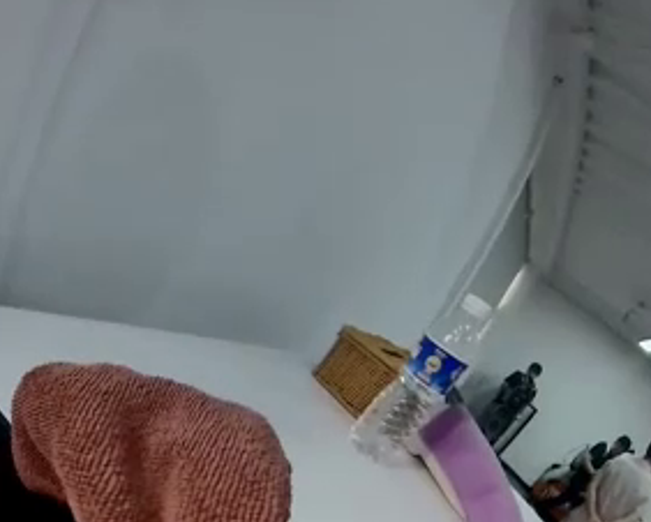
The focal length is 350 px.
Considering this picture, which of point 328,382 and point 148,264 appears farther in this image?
point 328,382

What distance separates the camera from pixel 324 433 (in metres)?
0.41

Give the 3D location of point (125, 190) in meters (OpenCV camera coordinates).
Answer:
(-0.248, -0.104, 0.410)

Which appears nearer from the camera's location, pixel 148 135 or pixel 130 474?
pixel 130 474

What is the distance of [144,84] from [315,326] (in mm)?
625

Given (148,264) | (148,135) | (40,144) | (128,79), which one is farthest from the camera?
(148,264)

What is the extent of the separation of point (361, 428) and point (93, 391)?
0.41 metres

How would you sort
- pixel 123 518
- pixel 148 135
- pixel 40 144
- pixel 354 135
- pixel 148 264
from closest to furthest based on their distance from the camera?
pixel 123 518
pixel 40 144
pixel 148 135
pixel 148 264
pixel 354 135

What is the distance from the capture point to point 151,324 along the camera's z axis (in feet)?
1.67

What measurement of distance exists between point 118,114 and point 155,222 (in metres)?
0.16

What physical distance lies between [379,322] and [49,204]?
0.92m

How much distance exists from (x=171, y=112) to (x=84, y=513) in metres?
0.47

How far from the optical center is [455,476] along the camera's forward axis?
0.43 m

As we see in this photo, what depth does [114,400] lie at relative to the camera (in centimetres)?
7.3

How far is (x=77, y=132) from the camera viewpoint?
1.103 ft

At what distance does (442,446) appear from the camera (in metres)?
0.47

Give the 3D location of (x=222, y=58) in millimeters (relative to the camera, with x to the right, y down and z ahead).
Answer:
(-116, -280, 453)

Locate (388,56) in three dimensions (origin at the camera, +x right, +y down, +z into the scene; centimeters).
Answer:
(14.5, -39.5, 70.8)

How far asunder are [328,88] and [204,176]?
279 millimetres

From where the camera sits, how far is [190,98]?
17.24 inches

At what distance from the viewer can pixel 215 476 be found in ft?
0.23

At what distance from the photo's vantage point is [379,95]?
720 mm

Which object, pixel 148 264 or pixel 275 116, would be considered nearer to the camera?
pixel 148 264
